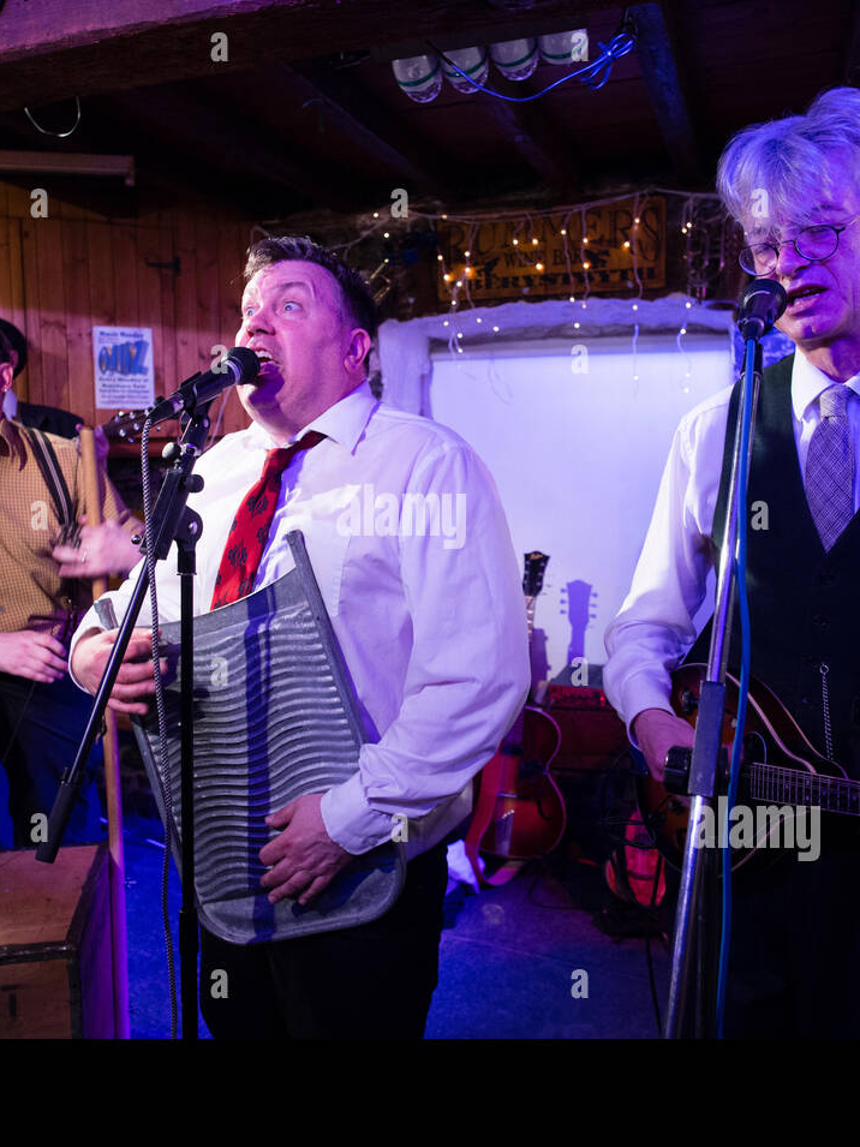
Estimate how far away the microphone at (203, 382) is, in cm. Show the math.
Edges: (147, 411), (259, 358)
True span across the view ≈ 24.4 cm
Span in the image = √((259 - 147)² + (411 - 358)²) = 124 px
Focal length ≈ 890 px
Distance = focal length × true span / span in the image = 890 × 24.4 / 124 = 175.1 cm
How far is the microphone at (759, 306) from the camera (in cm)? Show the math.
Edges: (758, 279), (758, 341)
True span across the view ≈ 10.4 cm
Span in the image = 341 - 279 = 62 px
Distance = focal length × true span / span in the image = 890 × 10.4 / 62 = 149.3 cm
